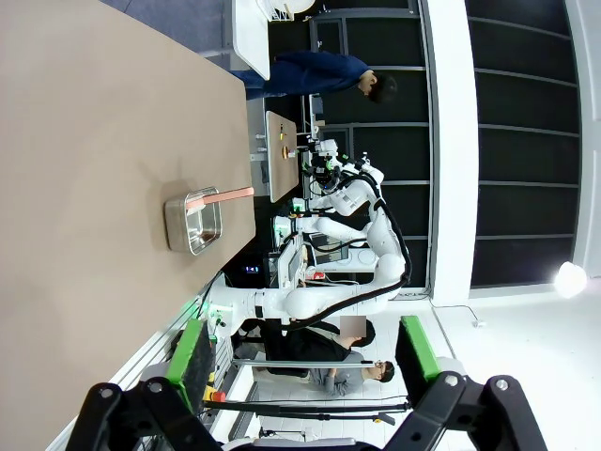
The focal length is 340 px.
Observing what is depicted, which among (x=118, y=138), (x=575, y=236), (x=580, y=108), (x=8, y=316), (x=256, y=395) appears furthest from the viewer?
(x=575, y=236)

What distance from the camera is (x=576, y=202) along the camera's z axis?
3.667m

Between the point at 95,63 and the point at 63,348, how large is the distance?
1.357 feet

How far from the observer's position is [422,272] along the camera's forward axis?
456.6 cm

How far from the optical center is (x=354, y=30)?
12.453 feet

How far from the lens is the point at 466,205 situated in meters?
3.959

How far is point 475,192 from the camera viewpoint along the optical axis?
389.1 cm

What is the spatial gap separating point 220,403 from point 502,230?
4355 millimetres

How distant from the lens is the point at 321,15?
378.9cm

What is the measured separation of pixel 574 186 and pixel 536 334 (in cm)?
215.1

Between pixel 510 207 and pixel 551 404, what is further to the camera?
pixel 510 207

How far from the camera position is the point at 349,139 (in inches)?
167.08

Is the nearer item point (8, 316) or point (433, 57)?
point (8, 316)

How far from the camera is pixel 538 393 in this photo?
234.8cm

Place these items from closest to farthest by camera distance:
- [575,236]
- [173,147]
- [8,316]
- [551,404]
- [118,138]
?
[8,316] → [118,138] → [173,147] → [551,404] → [575,236]

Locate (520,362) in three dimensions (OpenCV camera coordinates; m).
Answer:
(2.304, 1.361, 2.834)

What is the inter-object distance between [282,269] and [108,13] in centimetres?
207.1

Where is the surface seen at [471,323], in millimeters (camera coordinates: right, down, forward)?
(2123, 1136, 3717)

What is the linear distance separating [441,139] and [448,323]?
2.252 meters

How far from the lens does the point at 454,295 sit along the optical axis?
432.9cm

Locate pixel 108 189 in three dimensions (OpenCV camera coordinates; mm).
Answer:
(-297, -65, 473)

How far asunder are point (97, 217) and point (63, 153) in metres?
0.113

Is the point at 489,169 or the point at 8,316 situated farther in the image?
the point at 489,169
